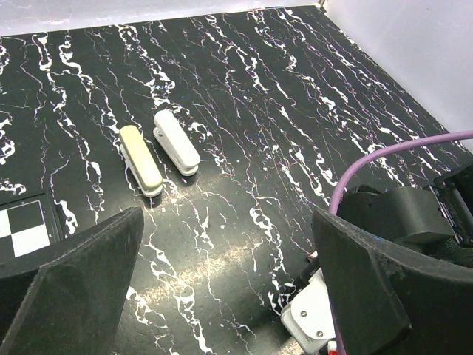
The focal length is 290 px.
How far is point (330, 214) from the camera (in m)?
0.129
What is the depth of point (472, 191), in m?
0.221
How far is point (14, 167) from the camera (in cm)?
40.8
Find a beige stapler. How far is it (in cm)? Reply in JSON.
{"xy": [141, 160], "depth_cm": 40.9}
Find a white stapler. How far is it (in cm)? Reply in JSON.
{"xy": [176, 142], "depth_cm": 44.0}
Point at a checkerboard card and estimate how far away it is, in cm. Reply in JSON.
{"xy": [26, 225], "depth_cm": 35.1}
